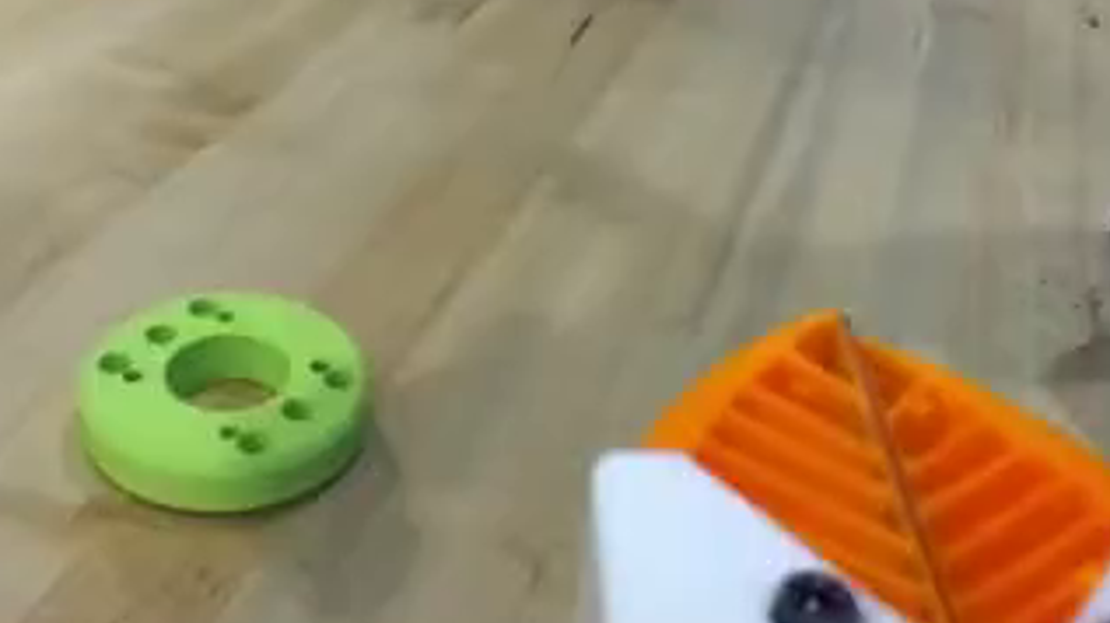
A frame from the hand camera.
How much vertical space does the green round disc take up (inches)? 0.8 in
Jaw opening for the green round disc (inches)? 3.3 in
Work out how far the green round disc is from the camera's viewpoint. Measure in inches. 16.1 in
